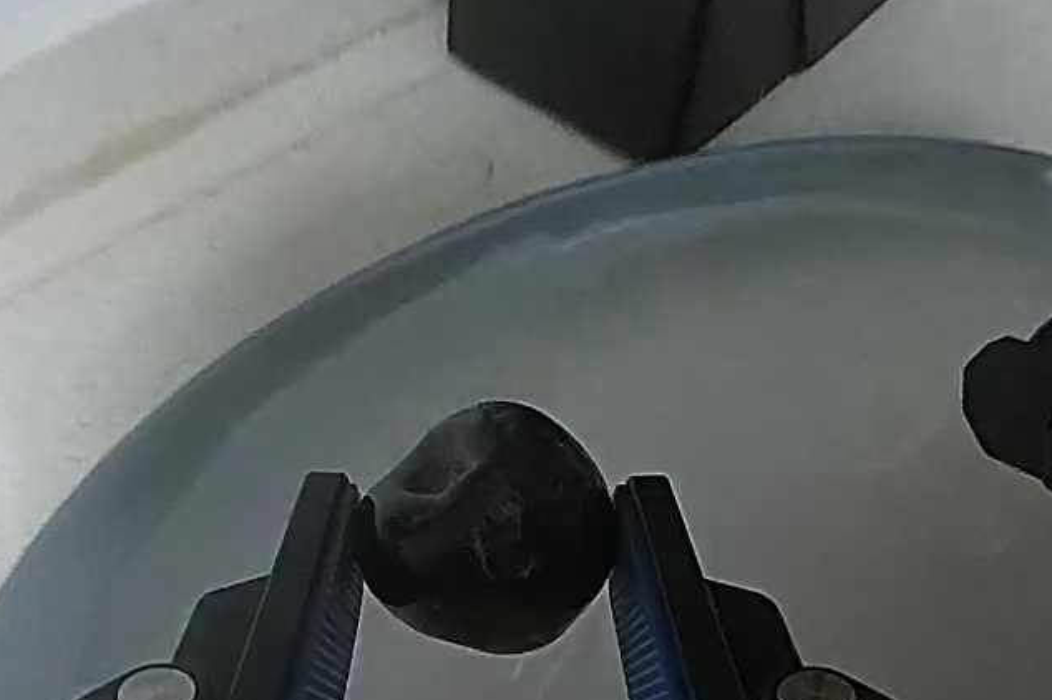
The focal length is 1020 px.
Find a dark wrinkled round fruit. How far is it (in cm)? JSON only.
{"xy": [487, 544], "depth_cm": 10.6}
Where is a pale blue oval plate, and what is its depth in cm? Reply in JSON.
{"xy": [828, 231], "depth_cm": 22.5}
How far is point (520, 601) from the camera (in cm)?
10.7
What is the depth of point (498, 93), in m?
0.286
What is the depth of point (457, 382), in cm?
20.6
